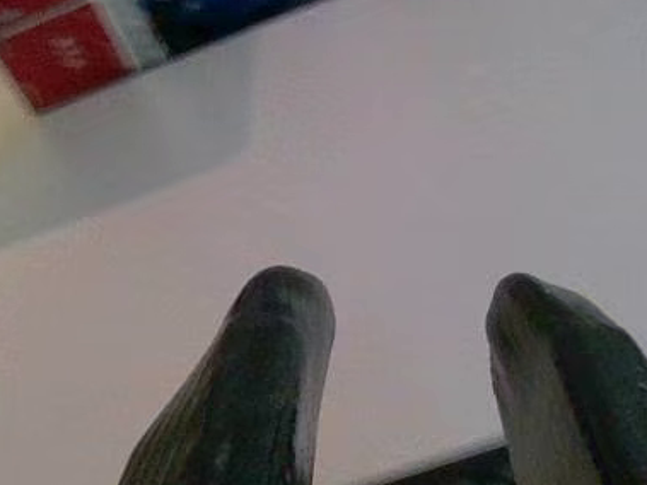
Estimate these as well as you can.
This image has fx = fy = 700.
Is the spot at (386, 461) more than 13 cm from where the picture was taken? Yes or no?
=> Yes
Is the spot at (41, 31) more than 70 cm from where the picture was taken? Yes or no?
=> Yes
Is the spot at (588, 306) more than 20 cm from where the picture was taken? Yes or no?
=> No
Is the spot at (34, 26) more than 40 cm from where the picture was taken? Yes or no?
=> Yes
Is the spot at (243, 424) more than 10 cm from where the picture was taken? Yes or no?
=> No
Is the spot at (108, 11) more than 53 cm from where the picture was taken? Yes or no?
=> Yes
